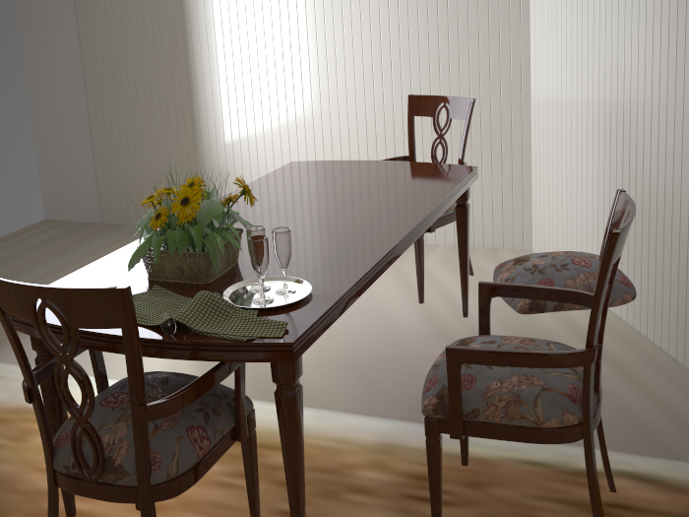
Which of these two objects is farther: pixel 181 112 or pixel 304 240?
pixel 181 112

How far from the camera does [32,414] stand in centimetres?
316

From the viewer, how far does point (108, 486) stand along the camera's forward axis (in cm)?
175

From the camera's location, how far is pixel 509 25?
423 centimetres

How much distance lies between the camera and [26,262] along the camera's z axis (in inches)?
192

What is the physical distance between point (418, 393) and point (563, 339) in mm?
722

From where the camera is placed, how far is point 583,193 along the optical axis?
3.86 m

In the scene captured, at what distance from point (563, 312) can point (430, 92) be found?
4.60 ft

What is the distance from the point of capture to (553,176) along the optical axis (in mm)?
4160

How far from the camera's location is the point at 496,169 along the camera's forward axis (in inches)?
177

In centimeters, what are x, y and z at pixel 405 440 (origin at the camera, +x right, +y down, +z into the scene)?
(19, 58, 285)

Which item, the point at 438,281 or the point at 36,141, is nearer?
the point at 438,281

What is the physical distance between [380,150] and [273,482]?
2.42 metres

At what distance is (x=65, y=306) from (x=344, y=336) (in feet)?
7.06

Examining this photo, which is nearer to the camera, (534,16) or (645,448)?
(645,448)

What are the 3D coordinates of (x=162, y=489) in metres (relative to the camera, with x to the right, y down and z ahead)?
(-0.35, 0.45, 1.74)

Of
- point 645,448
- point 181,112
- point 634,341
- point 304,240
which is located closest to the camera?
point 304,240

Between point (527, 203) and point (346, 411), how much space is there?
74.4 inches

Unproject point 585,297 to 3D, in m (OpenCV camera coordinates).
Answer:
(0.57, 0.09, 2.07)

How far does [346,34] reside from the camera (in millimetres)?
4558

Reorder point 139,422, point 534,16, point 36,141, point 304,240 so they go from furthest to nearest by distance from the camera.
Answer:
point 36,141 > point 534,16 > point 304,240 > point 139,422

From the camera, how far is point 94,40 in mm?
5156

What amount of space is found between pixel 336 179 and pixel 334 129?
179cm
